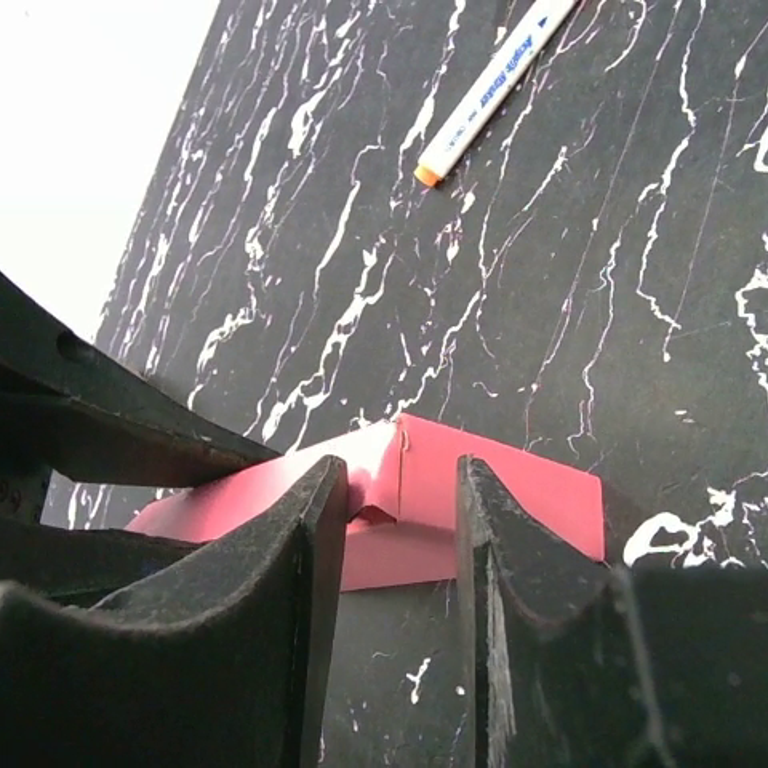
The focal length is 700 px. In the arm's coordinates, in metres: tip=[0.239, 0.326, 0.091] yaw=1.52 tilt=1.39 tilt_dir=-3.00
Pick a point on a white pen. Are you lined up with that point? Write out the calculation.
White pen: at (461, 136)
Spot straight below the gripper: (407, 475)
Offset right in the picture ≈ -0.040 m, after correcting for the viewing angle (in raw pixels, the point is right of the landing spot)
Offset up in the picture ≈ 0.172 m
Picture right, in the arm's axes = (cos(yaw), sin(yaw)) = (cos(1.52), sin(1.52)) = (0.051, 0.999)
Picture up, in the arm's axes = (-sin(yaw), cos(yaw)) = (-0.999, 0.051)
Move = offset right × picture right + offset up × picture up = -0.040 × (0.051, 0.999) + 0.172 × (-0.999, 0.051) = (-0.174, -0.031) m
Goal = tip + move = (0.239, 0.326) + (-0.174, -0.031) = (0.065, 0.295) m
Distance to move = √((-0.174)² + (-0.031)²) = 0.177 m
Lined up (within 0.02 m)? 0.177 ≥ 0.02, so no
